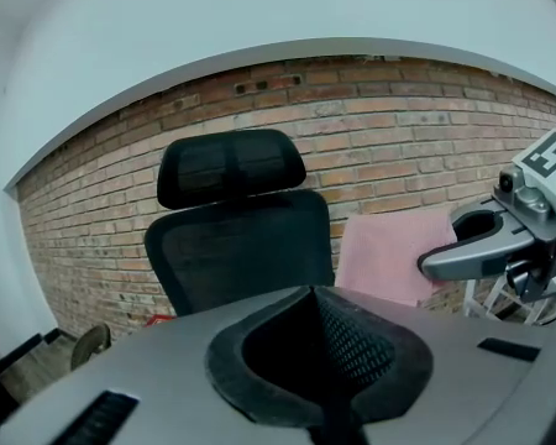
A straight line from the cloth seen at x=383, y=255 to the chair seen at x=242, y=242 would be 42.4 cm long.
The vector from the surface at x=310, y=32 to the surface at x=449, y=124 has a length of 62.0 cm.
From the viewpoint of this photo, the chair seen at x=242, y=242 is 53.7 cm away.
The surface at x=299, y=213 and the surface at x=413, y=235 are 42.6 cm apart.
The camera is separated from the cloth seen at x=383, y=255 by 16.5 cm.
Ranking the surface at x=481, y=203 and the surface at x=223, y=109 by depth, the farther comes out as the surface at x=223, y=109.
